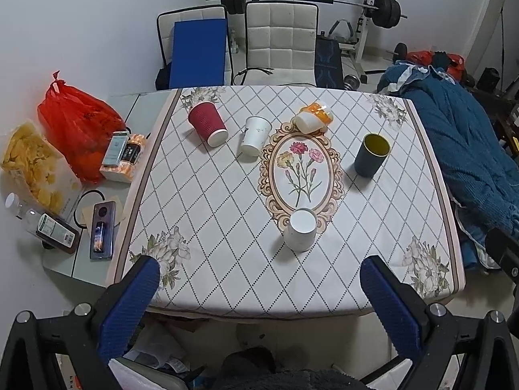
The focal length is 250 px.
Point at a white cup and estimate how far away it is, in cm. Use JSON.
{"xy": [257, 128], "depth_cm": 61.7}
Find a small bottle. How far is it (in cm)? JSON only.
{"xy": [63, 237], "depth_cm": 46.8}
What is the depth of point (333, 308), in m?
0.448
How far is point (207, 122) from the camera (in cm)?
62.9
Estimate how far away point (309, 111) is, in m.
0.639
